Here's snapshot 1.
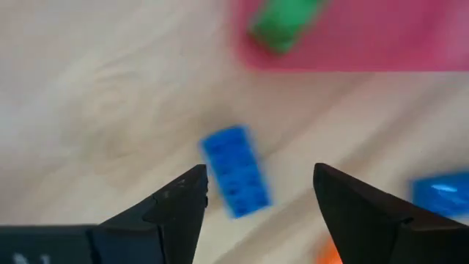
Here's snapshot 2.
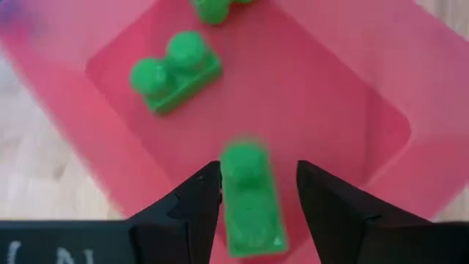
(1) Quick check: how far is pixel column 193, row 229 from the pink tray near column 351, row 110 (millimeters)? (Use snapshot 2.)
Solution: about 158mm
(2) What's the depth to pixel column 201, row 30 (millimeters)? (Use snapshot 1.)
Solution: about 172mm
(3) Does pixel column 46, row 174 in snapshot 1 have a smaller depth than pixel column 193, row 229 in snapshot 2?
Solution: no
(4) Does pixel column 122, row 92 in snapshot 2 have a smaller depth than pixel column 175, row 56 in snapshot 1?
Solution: no
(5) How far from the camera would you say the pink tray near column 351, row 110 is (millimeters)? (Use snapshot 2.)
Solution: about 180mm
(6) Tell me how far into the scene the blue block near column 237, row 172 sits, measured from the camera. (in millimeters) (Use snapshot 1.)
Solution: about 173mm
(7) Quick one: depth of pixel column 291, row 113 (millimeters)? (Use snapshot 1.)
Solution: about 191mm
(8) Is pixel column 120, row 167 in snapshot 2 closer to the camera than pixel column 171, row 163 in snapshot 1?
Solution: yes
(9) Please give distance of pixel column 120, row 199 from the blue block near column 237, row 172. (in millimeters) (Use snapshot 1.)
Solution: about 96mm
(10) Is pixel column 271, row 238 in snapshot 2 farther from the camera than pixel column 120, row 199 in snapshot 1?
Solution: no
